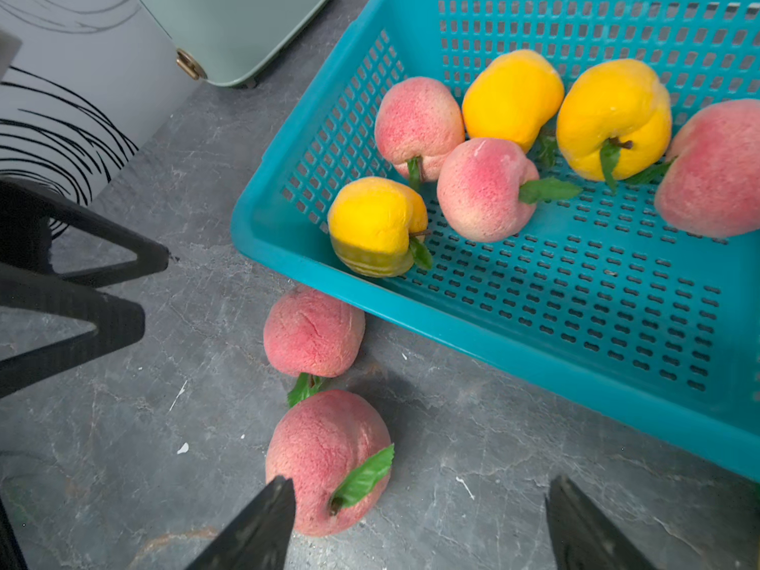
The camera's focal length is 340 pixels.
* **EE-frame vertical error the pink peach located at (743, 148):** 0.057 metres up
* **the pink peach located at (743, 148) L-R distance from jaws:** 0.179 metres to the right
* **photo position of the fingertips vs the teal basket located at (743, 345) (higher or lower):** lower
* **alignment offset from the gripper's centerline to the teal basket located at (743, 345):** 0.197 metres to the right and 0.046 metres down
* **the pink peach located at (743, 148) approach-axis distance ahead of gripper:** 0.136 metres
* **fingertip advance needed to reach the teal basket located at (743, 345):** 0.105 metres
